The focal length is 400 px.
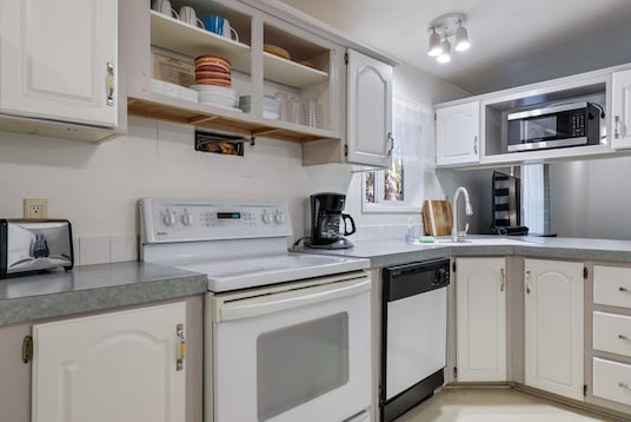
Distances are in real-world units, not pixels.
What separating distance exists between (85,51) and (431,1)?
1.74 metres

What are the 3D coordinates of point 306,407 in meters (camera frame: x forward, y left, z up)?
(1.51, 0.03, -0.74)

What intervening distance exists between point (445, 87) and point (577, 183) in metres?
1.33

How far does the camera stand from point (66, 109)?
4.15 feet

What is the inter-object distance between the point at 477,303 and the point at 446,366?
0.42 m

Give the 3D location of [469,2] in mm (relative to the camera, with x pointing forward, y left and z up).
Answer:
(2171, -849, 1145)

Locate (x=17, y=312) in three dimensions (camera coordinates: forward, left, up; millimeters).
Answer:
(966, 701, -240)

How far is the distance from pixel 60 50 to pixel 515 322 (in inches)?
101

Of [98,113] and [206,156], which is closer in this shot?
[98,113]

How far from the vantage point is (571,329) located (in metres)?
2.15

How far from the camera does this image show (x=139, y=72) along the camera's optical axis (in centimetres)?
146

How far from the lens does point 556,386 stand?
7.19ft

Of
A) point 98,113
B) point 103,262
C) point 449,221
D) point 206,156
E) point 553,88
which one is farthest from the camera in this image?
point 449,221

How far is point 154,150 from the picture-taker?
178 cm

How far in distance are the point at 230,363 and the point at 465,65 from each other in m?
2.84

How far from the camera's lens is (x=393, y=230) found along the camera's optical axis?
9.75 ft

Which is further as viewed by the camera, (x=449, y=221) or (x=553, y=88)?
(x=449, y=221)

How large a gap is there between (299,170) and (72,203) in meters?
1.18

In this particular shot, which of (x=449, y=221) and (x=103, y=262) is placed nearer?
(x=103, y=262)

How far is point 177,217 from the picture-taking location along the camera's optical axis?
67.9 inches

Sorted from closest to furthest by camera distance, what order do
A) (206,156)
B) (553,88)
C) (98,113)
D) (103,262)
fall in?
(98,113), (103,262), (206,156), (553,88)

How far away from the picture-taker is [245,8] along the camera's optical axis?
5.81 feet

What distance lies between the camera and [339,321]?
1.66m
